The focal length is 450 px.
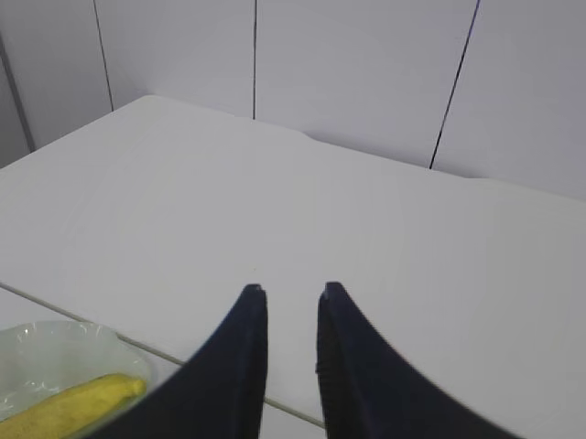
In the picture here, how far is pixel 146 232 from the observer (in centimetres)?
67.9

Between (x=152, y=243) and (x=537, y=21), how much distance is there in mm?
659

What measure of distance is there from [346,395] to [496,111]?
798mm

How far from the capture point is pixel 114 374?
1.395ft

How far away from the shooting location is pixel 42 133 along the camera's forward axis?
1.393 m

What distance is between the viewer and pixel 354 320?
9.5 centimetres

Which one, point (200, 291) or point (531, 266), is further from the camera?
point (531, 266)

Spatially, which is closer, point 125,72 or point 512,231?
point 512,231

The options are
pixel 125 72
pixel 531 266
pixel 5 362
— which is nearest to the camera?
pixel 5 362

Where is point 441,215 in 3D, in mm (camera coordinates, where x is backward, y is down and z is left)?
(-757, 23, -248)

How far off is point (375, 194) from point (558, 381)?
0.394 m

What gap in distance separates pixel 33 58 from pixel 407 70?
1.029 meters

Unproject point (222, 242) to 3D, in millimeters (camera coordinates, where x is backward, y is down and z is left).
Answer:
(-669, 61, 108)

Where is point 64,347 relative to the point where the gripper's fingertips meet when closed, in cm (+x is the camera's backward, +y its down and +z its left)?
(-34.3, 12.4, 23.4)

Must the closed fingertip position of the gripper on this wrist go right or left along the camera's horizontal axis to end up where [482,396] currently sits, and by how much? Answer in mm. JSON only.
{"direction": "right", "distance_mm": 204}

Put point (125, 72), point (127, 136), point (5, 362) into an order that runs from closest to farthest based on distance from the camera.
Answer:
point (5, 362)
point (127, 136)
point (125, 72)

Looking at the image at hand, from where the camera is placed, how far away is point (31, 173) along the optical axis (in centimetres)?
79.2

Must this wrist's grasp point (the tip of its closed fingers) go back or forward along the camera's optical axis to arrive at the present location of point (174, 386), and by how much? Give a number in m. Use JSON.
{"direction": "back", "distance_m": 0.048}

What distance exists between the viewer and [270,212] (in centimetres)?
73.7

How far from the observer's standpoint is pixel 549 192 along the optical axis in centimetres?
82.1

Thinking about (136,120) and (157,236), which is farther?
(136,120)

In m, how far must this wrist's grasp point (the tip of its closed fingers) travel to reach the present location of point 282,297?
0.478

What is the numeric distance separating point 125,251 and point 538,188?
714 millimetres

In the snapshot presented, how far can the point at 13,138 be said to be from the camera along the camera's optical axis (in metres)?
1.378

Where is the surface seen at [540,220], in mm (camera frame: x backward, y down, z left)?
(-754, 32, -410)

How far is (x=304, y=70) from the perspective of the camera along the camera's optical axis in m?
0.887

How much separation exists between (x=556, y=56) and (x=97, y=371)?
753 millimetres
